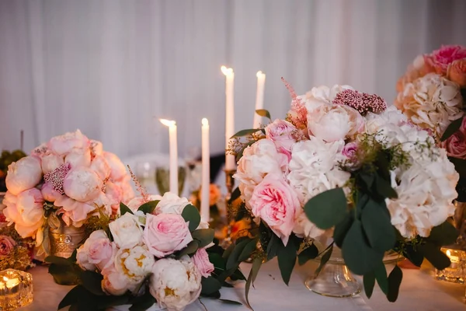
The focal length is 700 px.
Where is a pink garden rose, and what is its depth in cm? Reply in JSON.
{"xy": [276, 205], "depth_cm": 109.1}
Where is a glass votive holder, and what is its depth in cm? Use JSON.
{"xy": [453, 267], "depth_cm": 128.8}
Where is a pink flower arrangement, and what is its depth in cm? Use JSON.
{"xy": [64, 184], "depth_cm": 122.5}
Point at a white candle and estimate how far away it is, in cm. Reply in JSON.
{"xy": [229, 114], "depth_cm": 140.3}
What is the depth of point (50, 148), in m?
1.281
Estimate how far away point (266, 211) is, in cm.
109.4
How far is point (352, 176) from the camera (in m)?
1.073
